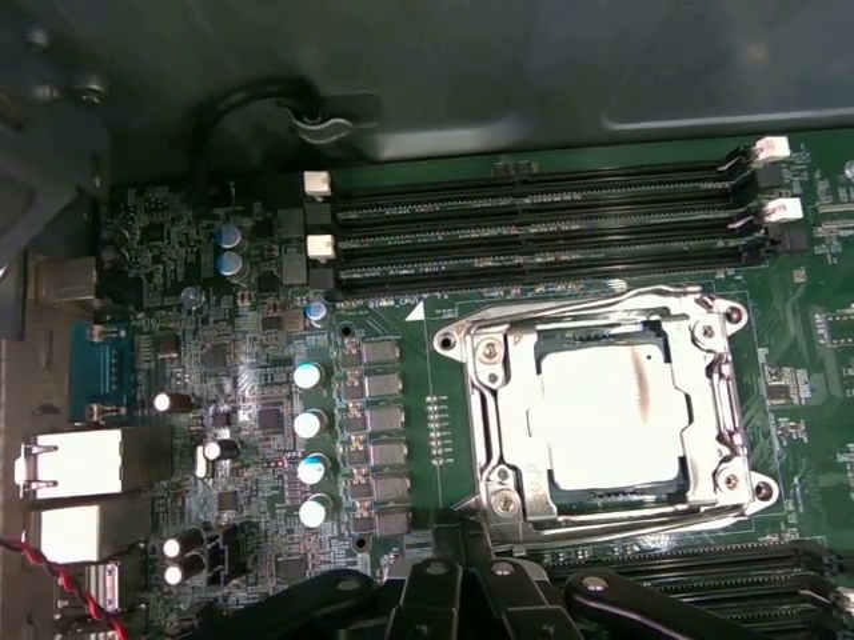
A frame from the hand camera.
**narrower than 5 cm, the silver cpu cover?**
no

